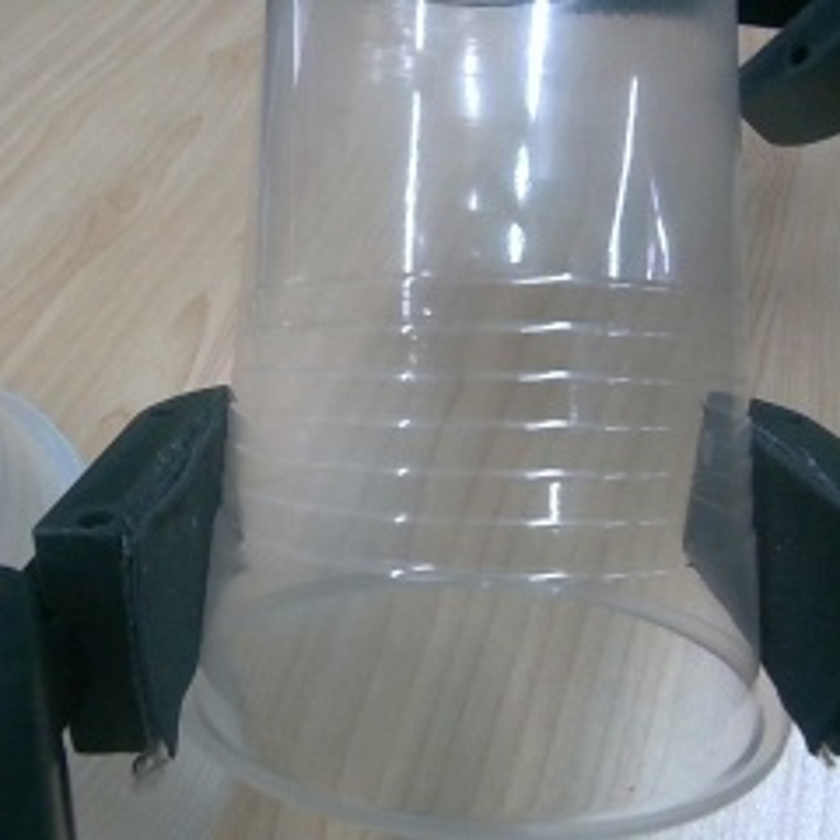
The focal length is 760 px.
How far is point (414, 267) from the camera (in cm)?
8.3
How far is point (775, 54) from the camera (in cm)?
11.8
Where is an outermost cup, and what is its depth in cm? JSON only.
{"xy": [404, 484], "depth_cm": 8.2}
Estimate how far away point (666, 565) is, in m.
0.08
